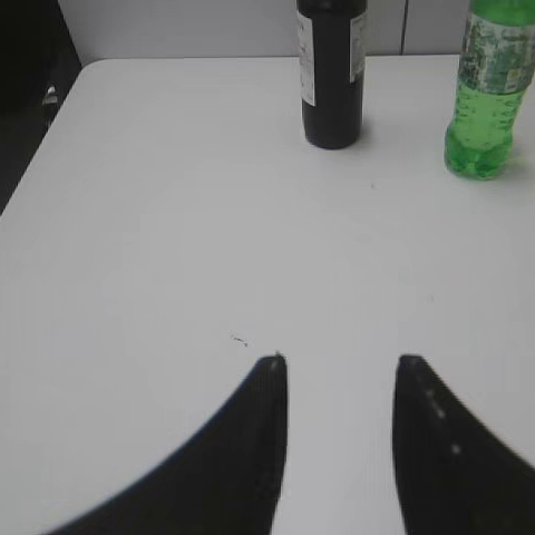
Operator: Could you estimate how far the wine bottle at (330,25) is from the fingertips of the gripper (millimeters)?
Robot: Roughly 393 mm.
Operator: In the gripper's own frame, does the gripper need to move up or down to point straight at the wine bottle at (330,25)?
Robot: Up.
